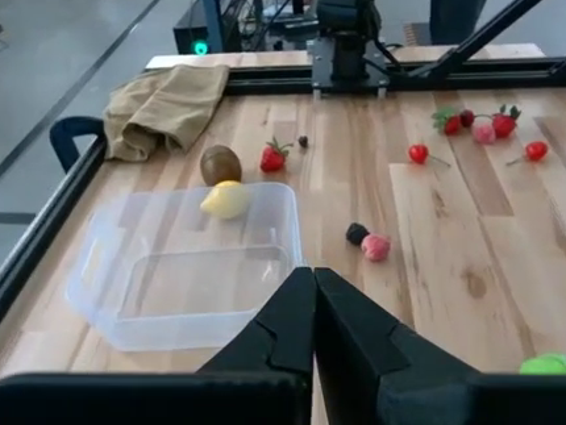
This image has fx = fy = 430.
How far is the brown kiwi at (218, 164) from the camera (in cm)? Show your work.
Actual size: about 5.0 cm
Edges: (200, 168), (238, 161)
Size in the image = sqrt((238 - 200)^2 + (168 - 161)^2) = 39 px
Depth = focal length * actual size / size in the image = 430 * 5.0 / 39 = 55.1 cm
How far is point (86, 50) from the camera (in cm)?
325.9
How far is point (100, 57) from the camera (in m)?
3.154
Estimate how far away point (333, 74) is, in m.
0.725
